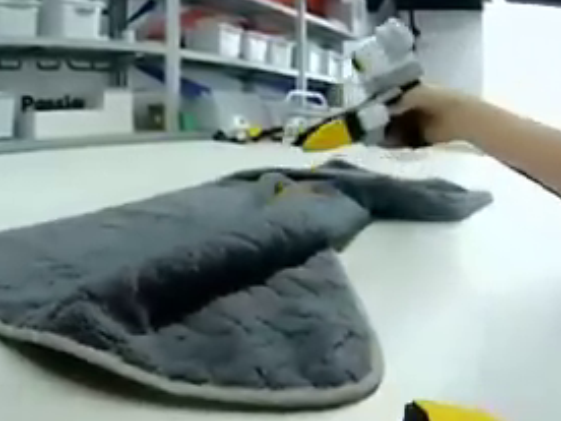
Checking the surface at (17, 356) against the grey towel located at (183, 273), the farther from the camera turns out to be the grey towel located at (183, 273).
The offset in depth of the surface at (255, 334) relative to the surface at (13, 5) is -161.6 centimeters.
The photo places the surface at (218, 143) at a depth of 146.4 centimeters.
